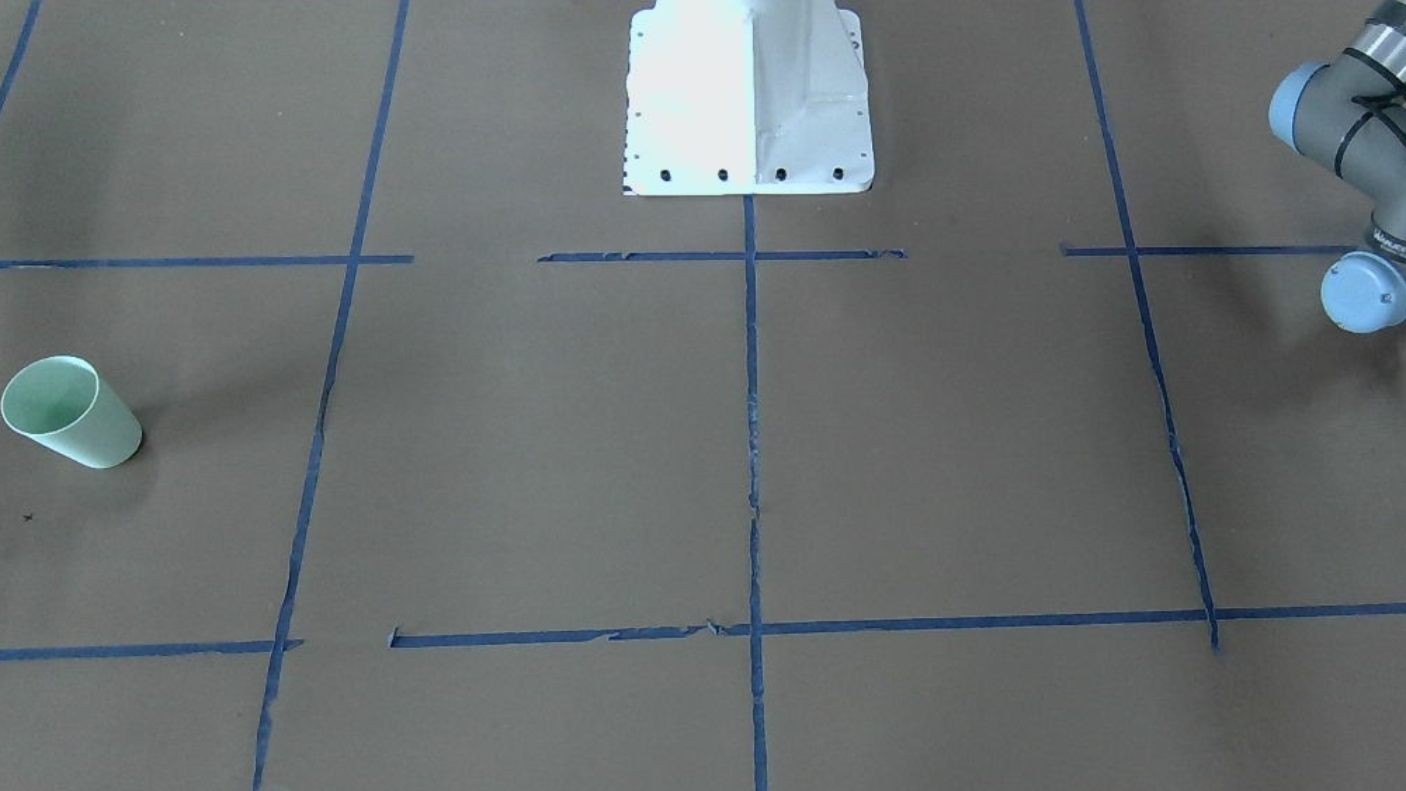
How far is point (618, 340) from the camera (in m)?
0.952
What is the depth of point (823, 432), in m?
0.917
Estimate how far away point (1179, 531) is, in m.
0.888
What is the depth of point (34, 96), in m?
1.036
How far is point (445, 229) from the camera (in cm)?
99.4
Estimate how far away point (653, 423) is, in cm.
91.4
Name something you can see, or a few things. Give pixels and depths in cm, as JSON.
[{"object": "green plastic cup", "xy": [62, 402], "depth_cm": 85.0}, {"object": "white pedestal column with base", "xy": [724, 97], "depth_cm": 99.5}]
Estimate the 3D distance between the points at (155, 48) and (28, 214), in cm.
24.2
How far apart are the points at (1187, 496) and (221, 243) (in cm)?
98.2
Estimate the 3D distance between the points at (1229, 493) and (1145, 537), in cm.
10.1
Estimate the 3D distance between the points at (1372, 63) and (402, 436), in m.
0.945
